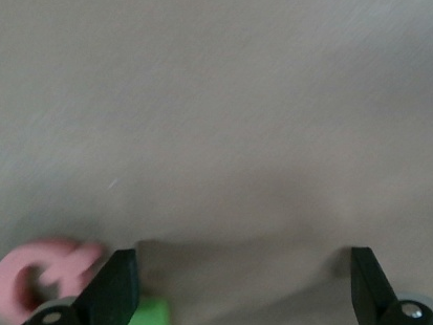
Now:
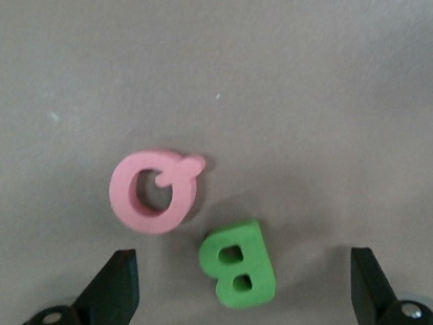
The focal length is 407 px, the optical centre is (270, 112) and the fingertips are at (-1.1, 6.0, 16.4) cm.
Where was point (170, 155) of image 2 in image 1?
[59, 248]
